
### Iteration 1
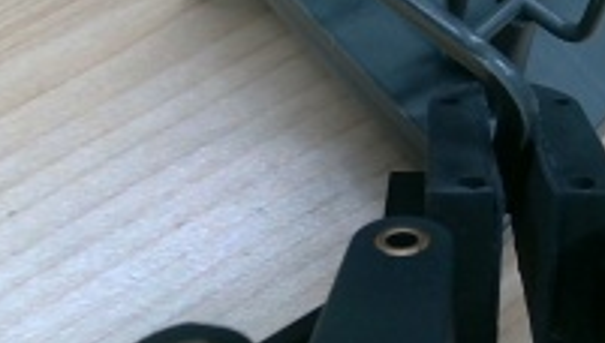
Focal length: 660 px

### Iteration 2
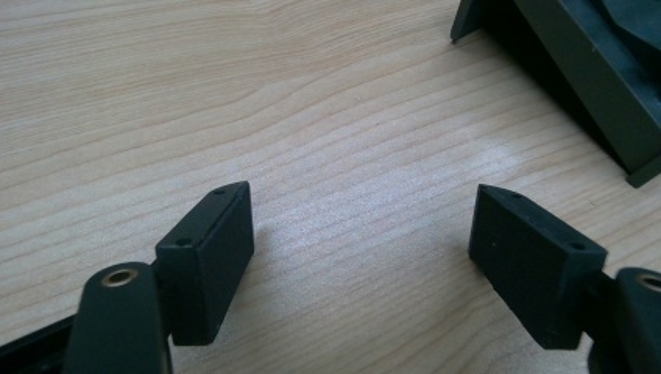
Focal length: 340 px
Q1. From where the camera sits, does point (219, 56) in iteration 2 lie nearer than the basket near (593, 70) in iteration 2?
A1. no

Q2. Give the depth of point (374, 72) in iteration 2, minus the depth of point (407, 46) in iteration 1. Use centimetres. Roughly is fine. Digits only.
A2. 4

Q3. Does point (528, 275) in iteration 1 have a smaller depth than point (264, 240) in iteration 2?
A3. yes

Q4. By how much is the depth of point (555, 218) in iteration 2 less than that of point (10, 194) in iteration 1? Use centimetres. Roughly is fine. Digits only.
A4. 7

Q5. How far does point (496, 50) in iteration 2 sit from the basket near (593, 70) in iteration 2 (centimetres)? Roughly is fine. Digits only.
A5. 5

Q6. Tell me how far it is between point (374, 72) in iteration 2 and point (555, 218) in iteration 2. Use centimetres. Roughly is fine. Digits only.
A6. 10

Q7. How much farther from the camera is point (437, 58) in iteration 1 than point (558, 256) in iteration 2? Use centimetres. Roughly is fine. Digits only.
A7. 4

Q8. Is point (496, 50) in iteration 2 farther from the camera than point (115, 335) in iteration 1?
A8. yes

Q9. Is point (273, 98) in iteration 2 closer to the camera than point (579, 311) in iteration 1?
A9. no

